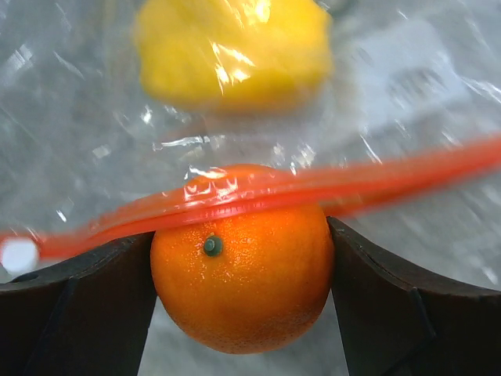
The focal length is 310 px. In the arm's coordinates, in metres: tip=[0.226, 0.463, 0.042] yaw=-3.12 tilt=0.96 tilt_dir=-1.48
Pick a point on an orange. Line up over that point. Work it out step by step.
Orange: pixel (243, 281)
Going straight down, the gripper lands at: (245, 224)
Error right in the image ≈ 0.006 m
Error up in the image ≈ -0.017 m
Image right, in the arm's axes = (cos(yaw), sin(yaw)) = (cos(-3.12), sin(-3.12)) = (-1.000, -0.022)
Image up, in the arm's axes = (-sin(yaw), cos(yaw)) = (0.022, -1.000)
Move = error right · image right + error up · image up = 0.006 · (-1.000, -0.022) + (-0.017) · (0.022, -1.000) = (-0.006, 0.017) m
New position = tip + move = (0.226, 0.463) + (-0.006, 0.017) = (0.220, 0.480) m
Distance to move = √((-0.006)² + 0.017²) = 0.018 m
Already lined up (within 0.02 m)? 0.018 < 0.02, so yes
